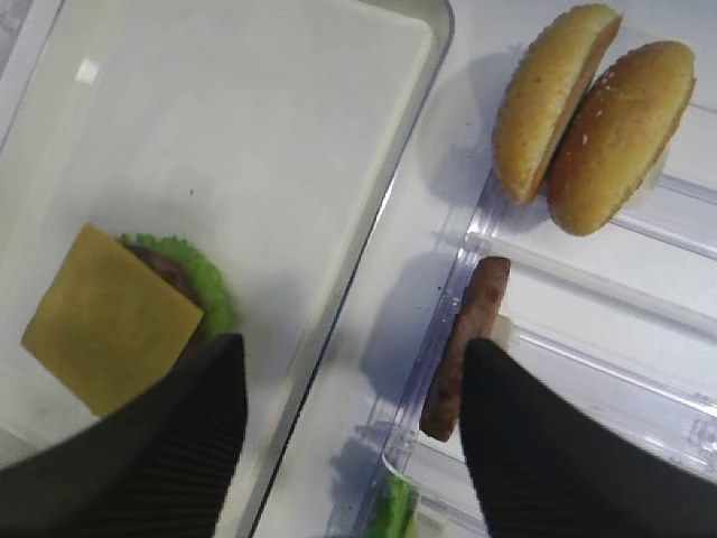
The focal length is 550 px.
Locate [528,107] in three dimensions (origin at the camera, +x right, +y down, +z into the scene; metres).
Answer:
(0.068, -0.059, 0.223)

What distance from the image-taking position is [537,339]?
310mm

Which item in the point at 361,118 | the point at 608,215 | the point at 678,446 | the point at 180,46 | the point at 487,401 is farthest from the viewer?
the point at 180,46

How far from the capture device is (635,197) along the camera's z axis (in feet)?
1.005

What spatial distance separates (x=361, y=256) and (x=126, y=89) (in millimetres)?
202

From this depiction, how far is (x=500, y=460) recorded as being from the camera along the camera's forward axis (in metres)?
0.095

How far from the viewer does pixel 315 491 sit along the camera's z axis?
0.330 metres

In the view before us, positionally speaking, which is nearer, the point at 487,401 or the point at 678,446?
the point at 487,401

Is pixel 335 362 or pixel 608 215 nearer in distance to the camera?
pixel 608 215

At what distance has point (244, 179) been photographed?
35.4 centimetres

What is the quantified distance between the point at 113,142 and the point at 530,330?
0.297 m

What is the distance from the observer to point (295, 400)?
0.335m

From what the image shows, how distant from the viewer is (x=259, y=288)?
34.5cm

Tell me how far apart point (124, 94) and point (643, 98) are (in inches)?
12.59

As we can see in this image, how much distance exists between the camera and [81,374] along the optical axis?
0.311 m

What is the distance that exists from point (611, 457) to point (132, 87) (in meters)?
0.384

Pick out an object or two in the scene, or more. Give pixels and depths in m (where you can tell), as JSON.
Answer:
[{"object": "bun halves", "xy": [593, 111], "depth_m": 0.234}, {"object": "patty", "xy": [462, 349]}]

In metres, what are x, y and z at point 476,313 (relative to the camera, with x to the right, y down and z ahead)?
(0.048, 0.026, 0.230)
